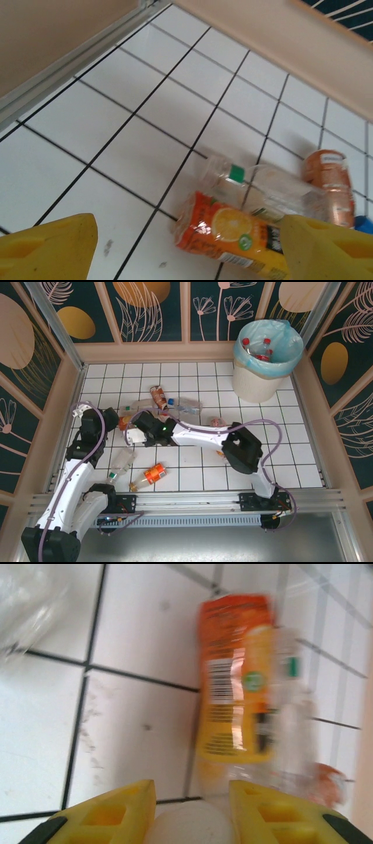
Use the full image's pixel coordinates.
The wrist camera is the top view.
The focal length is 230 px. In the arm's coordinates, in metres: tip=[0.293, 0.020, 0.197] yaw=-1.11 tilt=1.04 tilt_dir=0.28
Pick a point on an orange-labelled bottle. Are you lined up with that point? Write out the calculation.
Orange-labelled bottle: at (233, 230)
Where the gripper would land if lowered vertically: (133, 260)
Gap right in the image ≈ 0.089 m
Gap up in the image ≈ 0.025 m
Image right, in the arm's axes = (cos(yaw), sin(yaw)) = (cos(-1.11), sin(-1.11)) = (0.445, -0.896)
Image up, in the arm's axes = (-sin(yaw), cos(yaw)) = (0.896, 0.445)
Move = gap right × image right + gap up × image up = 0.089 × (0.445, -0.896) + 0.025 × (0.896, 0.445) = (0.062, -0.069) m
Target = tip + move = (0.293, 0.020) + (0.062, -0.069) = (0.355, -0.049) m
Distance to move = √(0.062² + (-0.069)²) = 0.093 m
Lined up (within 0.02 m)? 0.093 ≥ 0.02, so no
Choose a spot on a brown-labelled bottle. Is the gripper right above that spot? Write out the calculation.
Brown-labelled bottle: at (329, 181)
Where the gripper would land if lowered vertically: (133, 260)
Gap right in the image ≈ 0.246 m
Gap up in the image ≈ 0.098 m
Image right, in the arm's axes = (cos(yaw), sin(yaw)) = (cos(-1.11), sin(-1.11)) = (0.445, -0.896)
Image up, in the arm's axes = (-sin(yaw), cos(yaw)) = (0.896, 0.445)
Move = gap right × image right + gap up × image up = 0.246 × (0.445, -0.896) + 0.098 × (0.896, 0.445) = (0.197, -0.177) m
Target = tip + move = (0.293, 0.020) + (0.197, -0.177) = (0.490, -0.157) m
Distance to move = √(0.197² + (-0.177)²) = 0.265 m
Lined up (within 0.02 m)? 0.265 ≥ 0.02, so no
